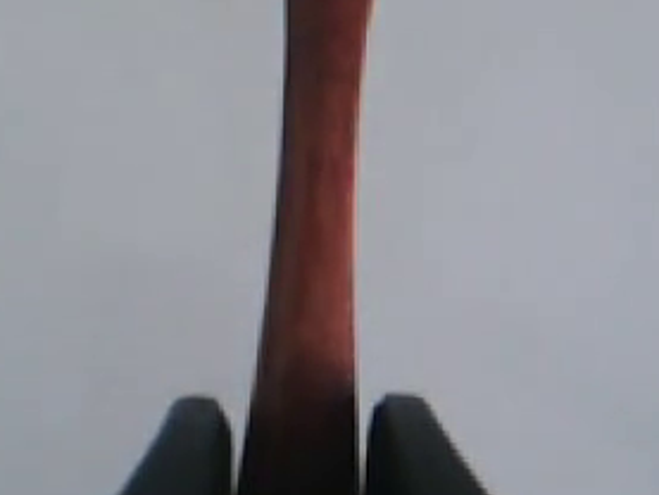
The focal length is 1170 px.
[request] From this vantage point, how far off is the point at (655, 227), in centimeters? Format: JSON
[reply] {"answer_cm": 18.8}
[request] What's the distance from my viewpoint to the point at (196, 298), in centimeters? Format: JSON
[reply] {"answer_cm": 17.6}
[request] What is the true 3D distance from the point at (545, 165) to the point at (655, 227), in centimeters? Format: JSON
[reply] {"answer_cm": 2.0}
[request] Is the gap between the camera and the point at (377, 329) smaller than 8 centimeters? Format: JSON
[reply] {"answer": false}
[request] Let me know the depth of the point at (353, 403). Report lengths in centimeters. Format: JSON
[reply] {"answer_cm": 10.8}
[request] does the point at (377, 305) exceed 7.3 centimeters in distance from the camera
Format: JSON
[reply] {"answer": true}
